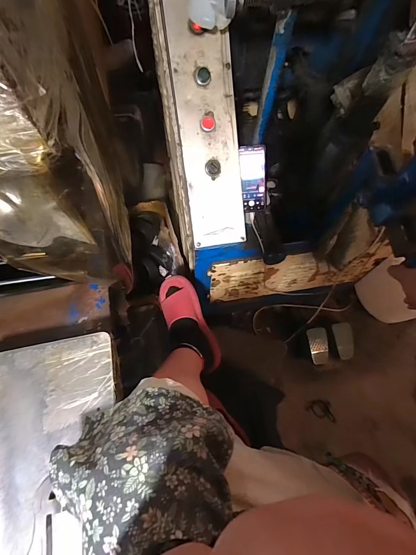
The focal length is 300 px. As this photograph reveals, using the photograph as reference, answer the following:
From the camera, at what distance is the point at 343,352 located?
47.43 inches

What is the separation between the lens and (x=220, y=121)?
65.4cm

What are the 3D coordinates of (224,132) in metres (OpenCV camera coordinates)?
(0.037, -0.319, 0.661)

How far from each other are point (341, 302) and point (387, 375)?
1.159ft

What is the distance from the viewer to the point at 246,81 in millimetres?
823

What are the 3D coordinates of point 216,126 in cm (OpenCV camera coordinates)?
(1.8, -33.1, 65.6)

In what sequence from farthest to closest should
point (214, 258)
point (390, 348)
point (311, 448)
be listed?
point (390, 348)
point (311, 448)
point (214, 258)

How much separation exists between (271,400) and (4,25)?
946 mm

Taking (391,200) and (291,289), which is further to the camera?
(291,289)

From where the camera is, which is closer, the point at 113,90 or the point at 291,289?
the point at 291,289

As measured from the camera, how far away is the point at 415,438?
1.187 meters

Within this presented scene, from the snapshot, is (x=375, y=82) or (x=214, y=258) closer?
(x=375, y=82)

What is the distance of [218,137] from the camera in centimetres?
66.2

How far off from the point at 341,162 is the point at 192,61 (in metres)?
0.368

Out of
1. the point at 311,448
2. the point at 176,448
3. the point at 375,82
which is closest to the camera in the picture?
the point at 176,448

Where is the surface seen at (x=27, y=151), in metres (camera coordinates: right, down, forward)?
(-0.187, -0.130, 0.310)

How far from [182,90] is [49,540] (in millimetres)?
791

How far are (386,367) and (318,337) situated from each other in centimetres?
35.1

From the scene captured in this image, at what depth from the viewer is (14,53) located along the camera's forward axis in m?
0.262

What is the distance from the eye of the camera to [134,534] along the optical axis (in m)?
0.287

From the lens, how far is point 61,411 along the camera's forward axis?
45.6cm

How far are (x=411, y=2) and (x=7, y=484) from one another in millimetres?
1136

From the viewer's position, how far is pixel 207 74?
61.8 cm
